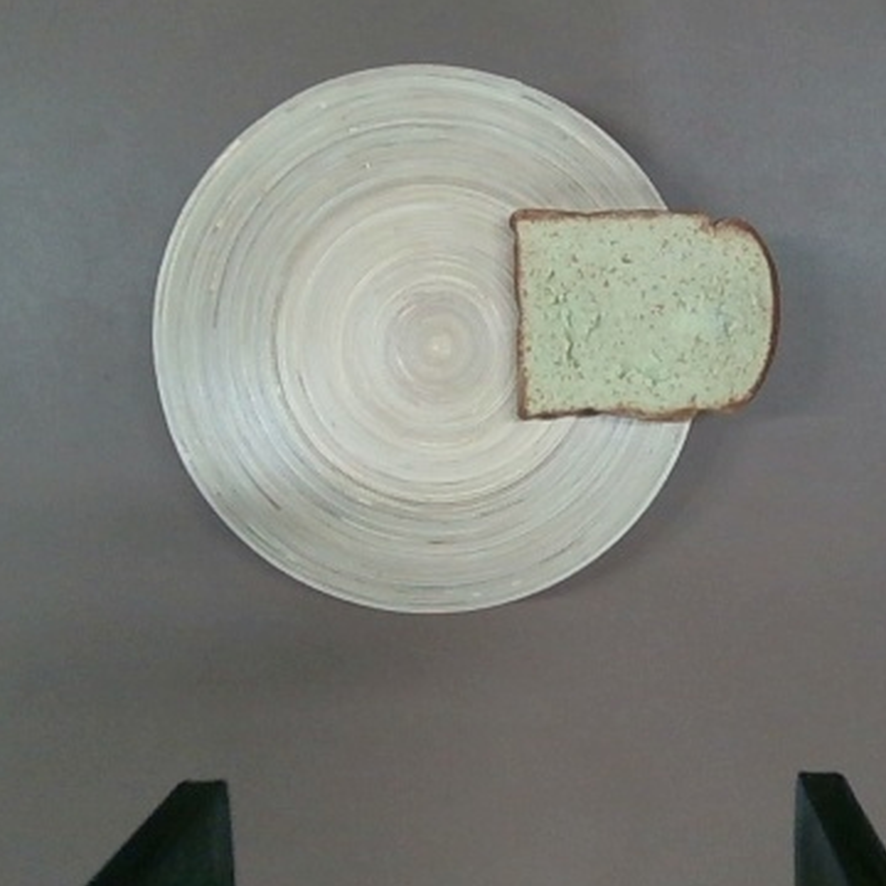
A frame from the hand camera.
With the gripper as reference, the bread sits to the right.
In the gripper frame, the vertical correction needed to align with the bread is ten centimetres up.
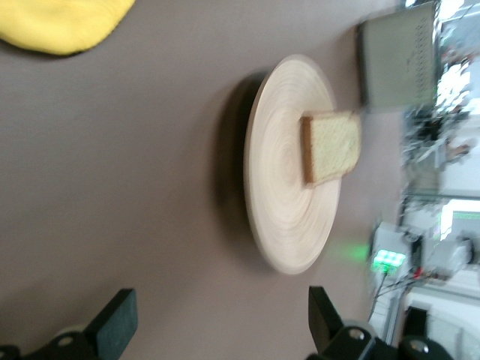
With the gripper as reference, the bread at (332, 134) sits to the right.
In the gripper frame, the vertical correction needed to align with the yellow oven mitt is sixteen centimetres up.
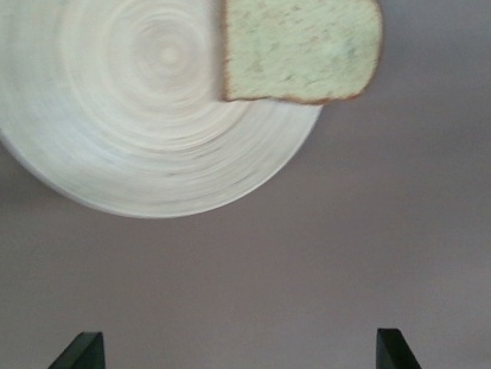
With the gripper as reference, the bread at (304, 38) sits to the right.
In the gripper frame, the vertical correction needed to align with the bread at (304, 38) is fifteen centimetres up.
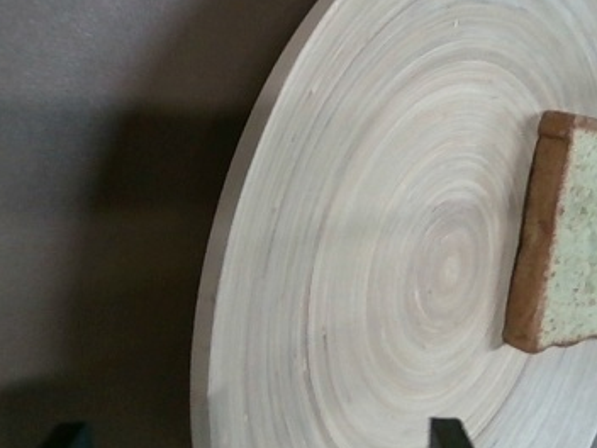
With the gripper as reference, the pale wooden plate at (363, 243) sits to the right.
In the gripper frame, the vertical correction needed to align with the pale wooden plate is four centimetres up.
